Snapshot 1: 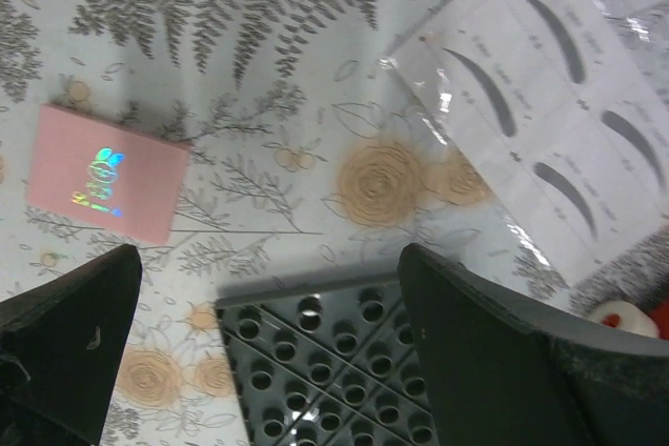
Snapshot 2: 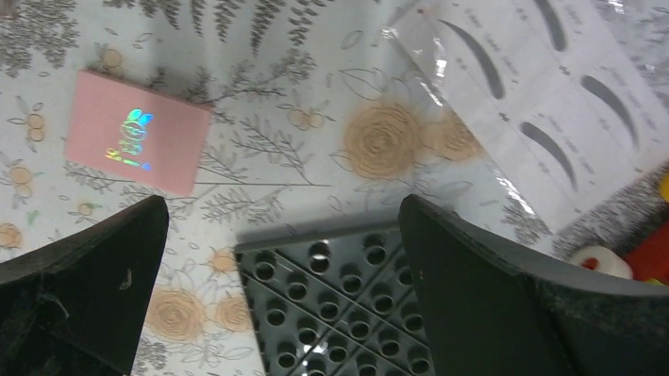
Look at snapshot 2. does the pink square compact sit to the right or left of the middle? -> Left
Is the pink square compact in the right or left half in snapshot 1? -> Left
